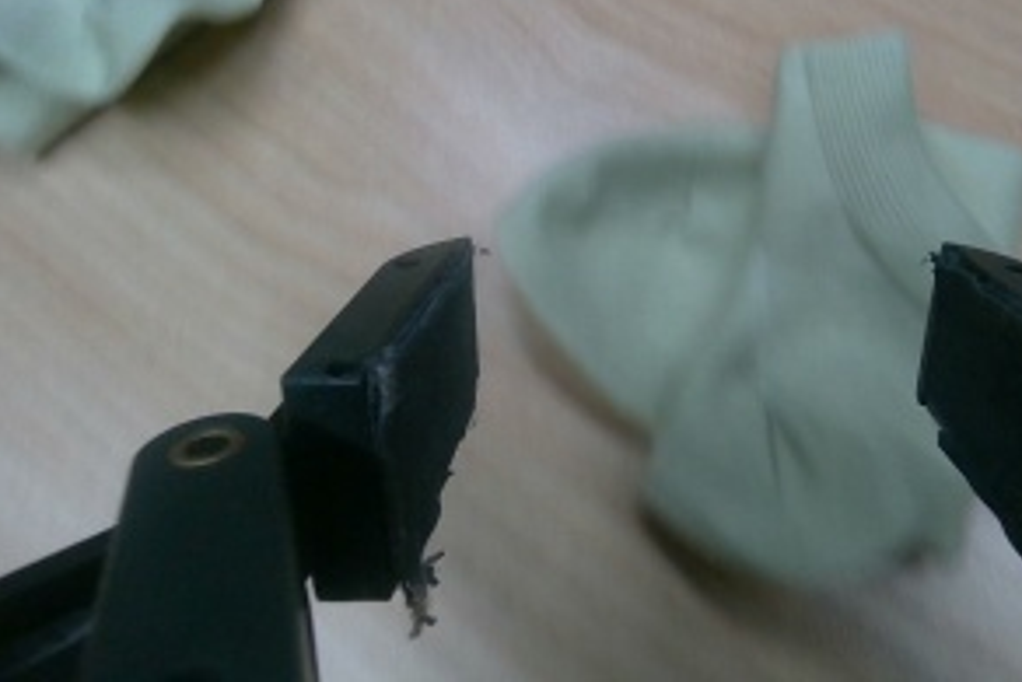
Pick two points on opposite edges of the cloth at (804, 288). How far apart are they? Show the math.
Real size ≈ 8.4 cm
Opposite edges: (722, 127), (938, 551)
Size in the image = sqrt((938 - 722)^2 + (551 - 127)^2) = 476 px
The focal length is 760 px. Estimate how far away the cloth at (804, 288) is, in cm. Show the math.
Depth = focal length * real size / size in the image = 760 * 8.4 / 476 = 13.4 cm
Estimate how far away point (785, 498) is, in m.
0.110
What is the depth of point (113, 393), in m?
0.140
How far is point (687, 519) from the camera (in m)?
0.122
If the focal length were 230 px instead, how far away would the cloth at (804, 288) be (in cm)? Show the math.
Depth = focal length * real size / size in the image = 230 * 8.4 / 476 = 4.1 cm
